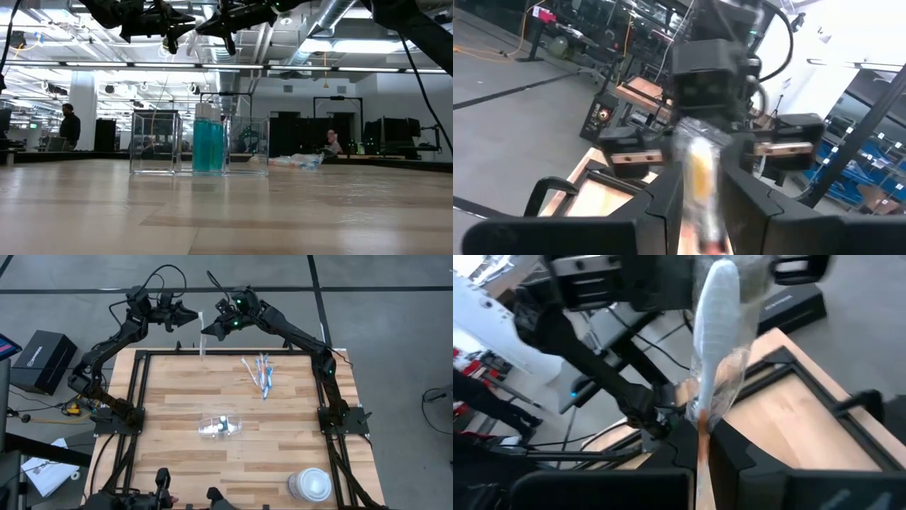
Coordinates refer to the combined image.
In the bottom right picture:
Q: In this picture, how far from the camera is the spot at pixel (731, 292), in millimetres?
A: 75 mm
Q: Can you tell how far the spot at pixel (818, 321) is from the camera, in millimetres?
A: 1726 mm
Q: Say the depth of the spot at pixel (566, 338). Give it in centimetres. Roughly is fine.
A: 43 cm
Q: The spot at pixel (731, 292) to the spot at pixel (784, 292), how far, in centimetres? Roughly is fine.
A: 205 cm
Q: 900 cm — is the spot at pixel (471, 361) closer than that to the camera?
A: yes
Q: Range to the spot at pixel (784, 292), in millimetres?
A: 1825 mm
